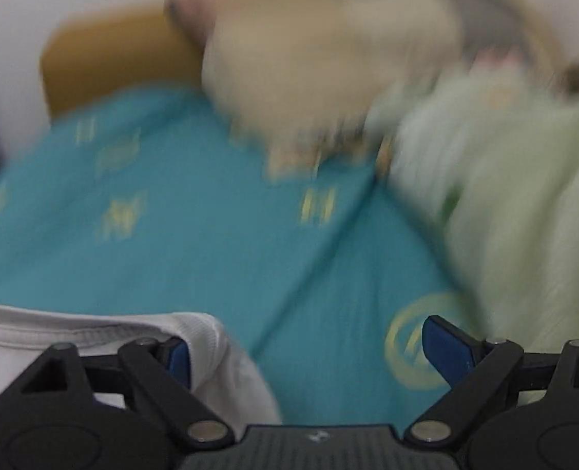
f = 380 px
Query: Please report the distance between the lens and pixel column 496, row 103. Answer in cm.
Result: Pixel column 496, row 103 lies at roughly 24.7 cm from the camera.
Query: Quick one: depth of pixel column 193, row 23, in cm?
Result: The estimated depth of pixel column 193, row 23 from the camera is 55.4 cm.
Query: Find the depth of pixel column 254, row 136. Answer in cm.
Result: Pixel column 254, row 136 appears at a camera distance of 48.0 cm.
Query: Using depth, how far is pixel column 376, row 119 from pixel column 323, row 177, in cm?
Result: distance from pixel column 376, row 119 to pixel column 323, row 177 is roughly 9.5 cm
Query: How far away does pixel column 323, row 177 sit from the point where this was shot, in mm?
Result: From where the picture was taken, pixel column 323, row 177 is about 406 mm away.
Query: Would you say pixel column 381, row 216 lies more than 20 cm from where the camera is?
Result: yep
